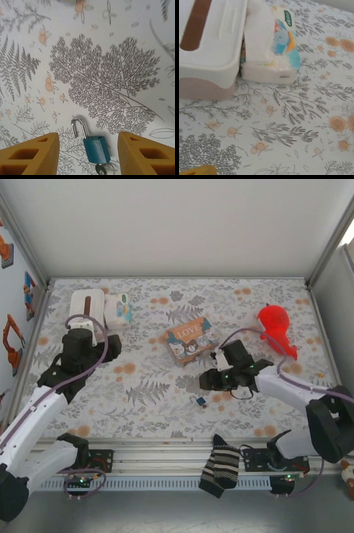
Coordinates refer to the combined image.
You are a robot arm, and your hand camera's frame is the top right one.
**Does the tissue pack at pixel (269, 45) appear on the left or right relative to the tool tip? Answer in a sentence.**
Horizontally, the tissue pack at pixel (269, 45) is offset from the gripper to the left.

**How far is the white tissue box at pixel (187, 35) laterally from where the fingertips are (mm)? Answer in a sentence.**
Seen from the wrist camera, the white tissue box at pixel (187, 35) is offset from the fingertips by 137 mm to the left.

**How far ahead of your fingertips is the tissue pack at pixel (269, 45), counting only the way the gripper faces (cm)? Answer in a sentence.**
In the gripper's forward direction, the gap from the tips to the tissue pack at pixel (269, 45) measures 24.3 cm.

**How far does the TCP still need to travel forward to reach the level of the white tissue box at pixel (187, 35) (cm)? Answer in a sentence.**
Counting only the direction the gripper points, the white tissue box at pixel (187, 35) is ahead of the jaw tips by 19.5 cm.

